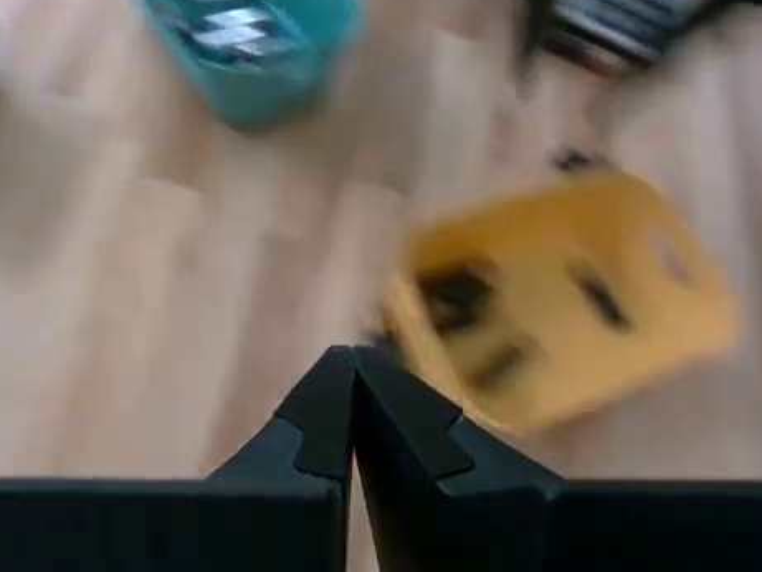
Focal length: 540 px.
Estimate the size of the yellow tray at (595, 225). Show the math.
True span ≈ 16.0 cm
Edge pixels: (406, 358), (701, 246)
Apparent span = sqrt((701 - 406)^2 + (358 - 246)^2) = 316 px
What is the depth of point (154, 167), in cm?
31.9
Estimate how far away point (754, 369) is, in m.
0.31
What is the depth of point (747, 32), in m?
0.42
